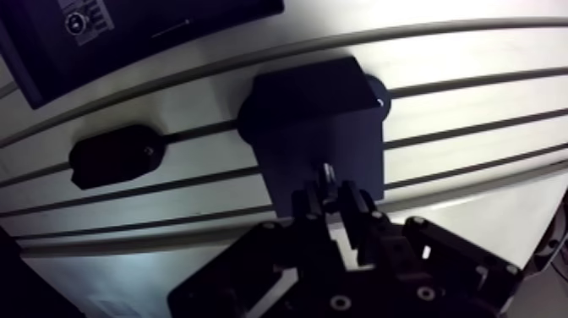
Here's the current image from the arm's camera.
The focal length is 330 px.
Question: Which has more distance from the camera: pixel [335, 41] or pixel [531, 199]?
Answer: pixel [531, 199]

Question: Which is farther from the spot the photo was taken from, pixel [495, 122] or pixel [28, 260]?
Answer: pixel [28, 260]

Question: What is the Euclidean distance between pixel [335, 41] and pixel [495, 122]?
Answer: around 17.9 centimeters

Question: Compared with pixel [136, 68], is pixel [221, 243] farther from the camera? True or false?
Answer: true

